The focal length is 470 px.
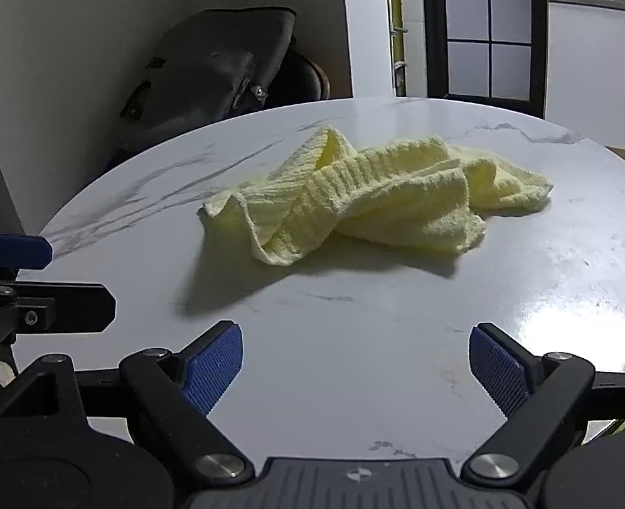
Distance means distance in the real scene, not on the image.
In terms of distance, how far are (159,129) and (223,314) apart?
73.5 cm

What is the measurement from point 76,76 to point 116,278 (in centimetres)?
78.3

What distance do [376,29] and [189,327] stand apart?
1.01 m

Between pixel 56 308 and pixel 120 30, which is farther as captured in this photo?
pixel 120 30

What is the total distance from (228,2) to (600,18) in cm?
153.2

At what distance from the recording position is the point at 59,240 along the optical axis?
380mm

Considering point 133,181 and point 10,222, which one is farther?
point 10,222

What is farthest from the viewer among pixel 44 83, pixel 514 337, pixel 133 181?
pixel 44 83

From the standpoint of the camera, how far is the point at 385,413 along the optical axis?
20.1 cm

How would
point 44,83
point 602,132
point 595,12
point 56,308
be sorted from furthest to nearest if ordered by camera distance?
1. point 602,132
2. point 595,12
3. point 44,83
4. point 56,308

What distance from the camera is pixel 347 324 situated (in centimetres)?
25.3

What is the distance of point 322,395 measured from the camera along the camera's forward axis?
216mm

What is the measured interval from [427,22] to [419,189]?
2.51m

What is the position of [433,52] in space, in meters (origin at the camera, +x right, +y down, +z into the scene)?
(0.689, -1.172, 2.466)

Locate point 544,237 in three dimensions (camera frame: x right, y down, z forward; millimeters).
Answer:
(159, -10, 293)

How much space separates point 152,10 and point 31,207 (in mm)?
552

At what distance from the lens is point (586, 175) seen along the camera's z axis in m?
0.36

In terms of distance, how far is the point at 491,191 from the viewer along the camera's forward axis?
324mm

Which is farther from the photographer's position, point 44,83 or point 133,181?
point 44,83

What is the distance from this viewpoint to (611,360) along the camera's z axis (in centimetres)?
19.8

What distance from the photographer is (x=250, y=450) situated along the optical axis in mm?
193

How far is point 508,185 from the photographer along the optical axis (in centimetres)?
32.9

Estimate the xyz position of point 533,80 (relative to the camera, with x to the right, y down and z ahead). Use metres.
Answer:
(1.218, -0.958, 2.248)
